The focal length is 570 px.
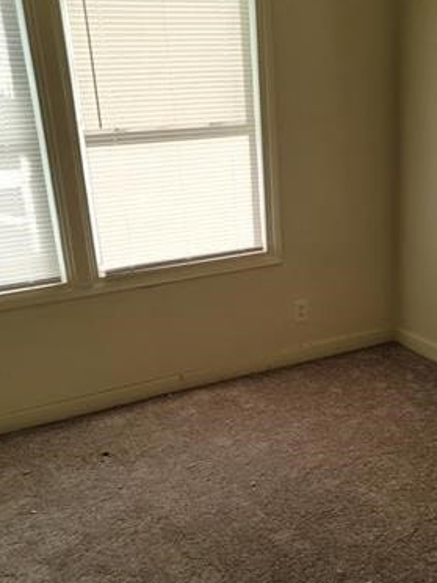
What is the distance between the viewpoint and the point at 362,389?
9.41 ft

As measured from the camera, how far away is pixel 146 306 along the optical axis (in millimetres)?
2884

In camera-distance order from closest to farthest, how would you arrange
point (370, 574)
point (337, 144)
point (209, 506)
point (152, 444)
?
point (370, 574) < point (209, 506) < point (152, 444) < point (337, 144)

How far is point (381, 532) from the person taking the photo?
1.87 metres

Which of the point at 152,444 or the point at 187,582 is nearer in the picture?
the point at 187,582

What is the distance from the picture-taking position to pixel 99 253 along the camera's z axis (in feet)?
9.06

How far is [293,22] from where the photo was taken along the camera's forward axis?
2808mm

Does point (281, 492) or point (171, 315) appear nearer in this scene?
point (281, 492)

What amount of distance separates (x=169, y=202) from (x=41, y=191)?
58cm

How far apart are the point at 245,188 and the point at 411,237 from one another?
1009 mm

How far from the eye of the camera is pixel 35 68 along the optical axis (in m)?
2.48

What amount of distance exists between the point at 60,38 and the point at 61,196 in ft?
2.14

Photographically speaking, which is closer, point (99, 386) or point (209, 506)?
point (209, 506)

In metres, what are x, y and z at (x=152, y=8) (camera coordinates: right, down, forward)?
(-0.29, -1.25, 2.60)

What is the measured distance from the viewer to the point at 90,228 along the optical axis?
271 centimetres

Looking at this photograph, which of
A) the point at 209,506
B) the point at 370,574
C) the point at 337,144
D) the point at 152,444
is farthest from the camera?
the point at 337,144

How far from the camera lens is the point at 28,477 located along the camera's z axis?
2.41 meters

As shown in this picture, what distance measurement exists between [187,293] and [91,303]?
0.47 metres

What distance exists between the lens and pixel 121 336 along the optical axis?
2877 millimetres

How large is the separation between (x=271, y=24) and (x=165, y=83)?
60cm

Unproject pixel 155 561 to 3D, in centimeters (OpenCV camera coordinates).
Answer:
(-20, 89, 186)

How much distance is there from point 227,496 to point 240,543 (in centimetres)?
27

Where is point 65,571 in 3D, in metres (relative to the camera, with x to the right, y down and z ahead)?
(-0.50, 0.91, 1.87)
